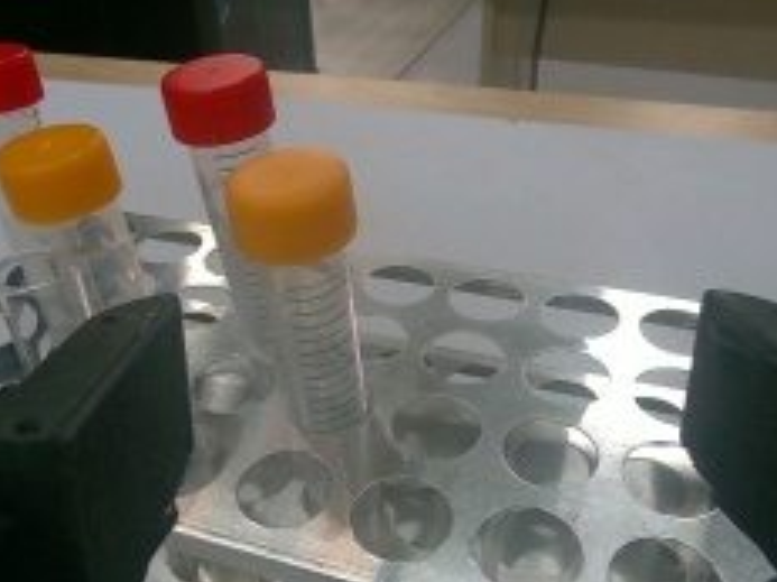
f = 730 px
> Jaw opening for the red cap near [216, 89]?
1.9 cm
